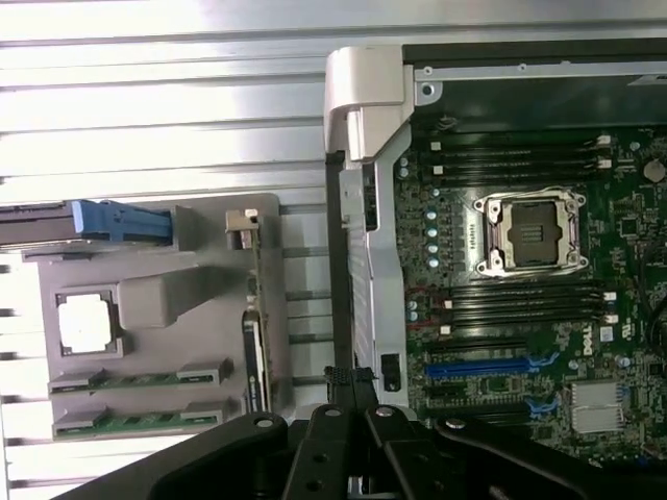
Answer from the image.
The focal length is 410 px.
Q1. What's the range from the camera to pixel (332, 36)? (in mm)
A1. about 374 mm

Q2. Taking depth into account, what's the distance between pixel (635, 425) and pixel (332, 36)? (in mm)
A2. about 453 mm

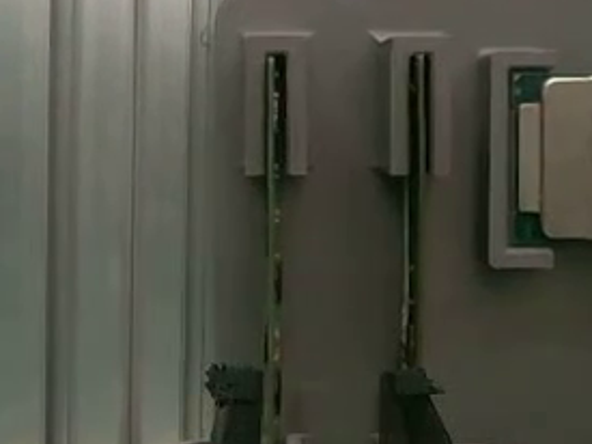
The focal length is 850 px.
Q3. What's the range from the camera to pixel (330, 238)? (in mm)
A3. about 236 mm

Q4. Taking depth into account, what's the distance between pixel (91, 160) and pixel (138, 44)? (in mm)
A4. about 36 mm

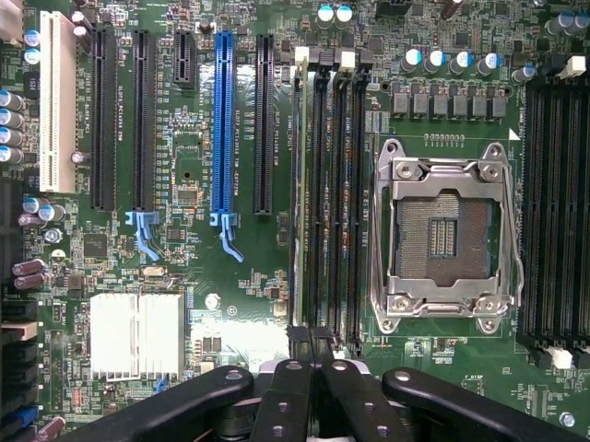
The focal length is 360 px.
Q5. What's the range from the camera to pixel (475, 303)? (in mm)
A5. about 192 mm

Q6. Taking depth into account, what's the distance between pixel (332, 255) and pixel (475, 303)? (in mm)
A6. about 80 mm

